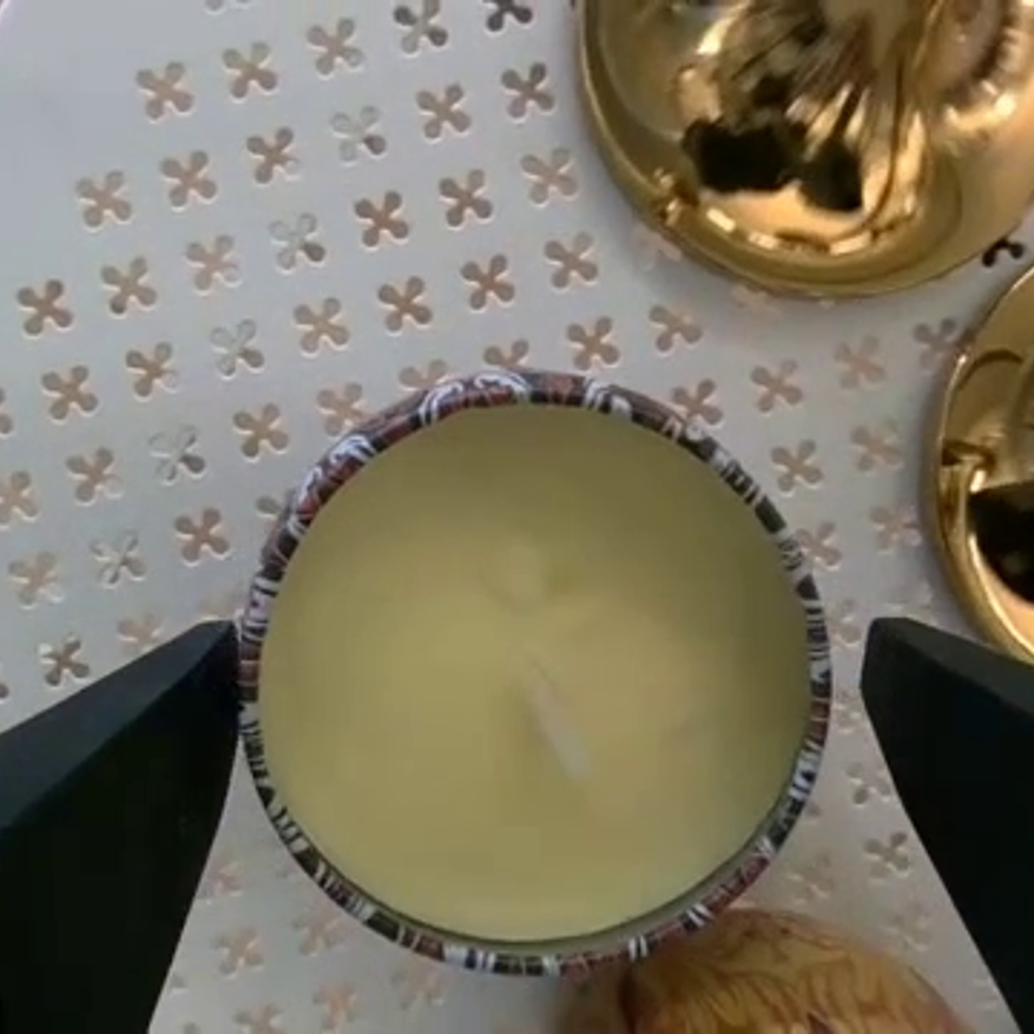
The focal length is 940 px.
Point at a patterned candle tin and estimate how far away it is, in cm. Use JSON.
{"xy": [489, 389], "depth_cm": 9.5}
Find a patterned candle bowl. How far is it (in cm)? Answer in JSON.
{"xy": [535, 659], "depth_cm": 10.0}
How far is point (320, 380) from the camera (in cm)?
12.3
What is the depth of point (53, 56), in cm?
11.9
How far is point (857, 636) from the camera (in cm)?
12.8
